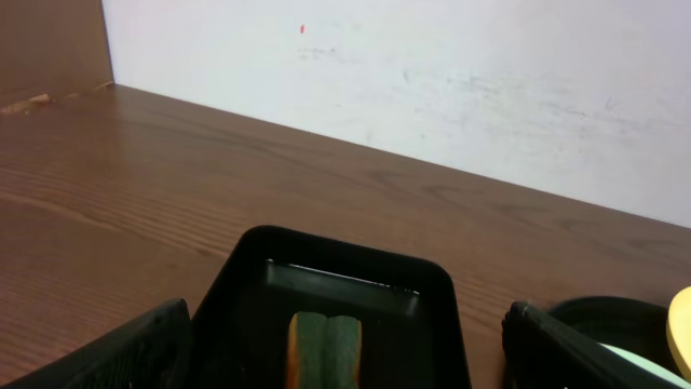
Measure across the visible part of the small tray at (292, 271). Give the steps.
Physical size ~ 20.0 cm
Edge pixels: (200, 306), (456, 308)
Size in pixels = sqrt((456 - 200)**2 + (308 - 306)**2) = 256 px
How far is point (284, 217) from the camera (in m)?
0.411
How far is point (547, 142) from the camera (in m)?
0.558
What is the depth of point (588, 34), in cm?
48.0
